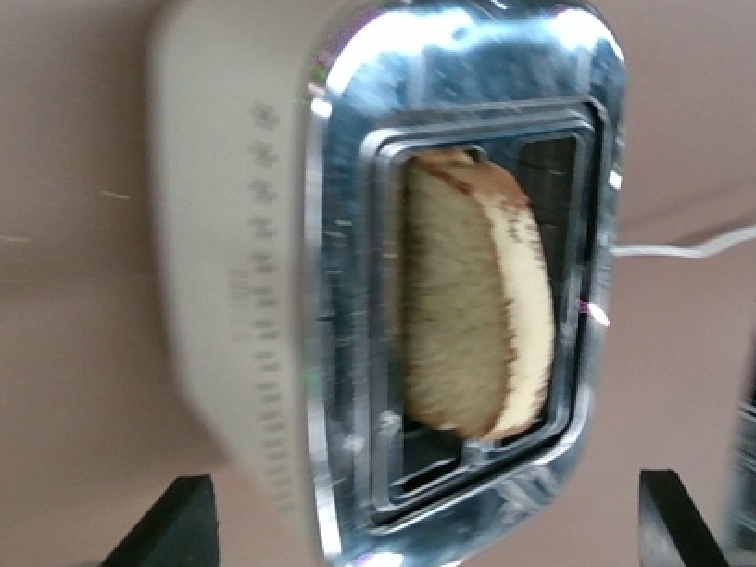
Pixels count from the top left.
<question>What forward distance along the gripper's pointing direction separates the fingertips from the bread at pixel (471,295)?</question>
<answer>3.3 inches</answer>
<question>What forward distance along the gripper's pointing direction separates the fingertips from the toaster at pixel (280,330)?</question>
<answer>3.6 inches</answer>
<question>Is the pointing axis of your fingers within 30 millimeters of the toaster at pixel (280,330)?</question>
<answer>no</answer>
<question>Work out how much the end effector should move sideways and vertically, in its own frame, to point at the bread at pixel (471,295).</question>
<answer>0.4 inches right, 1.0 inches up</answer>
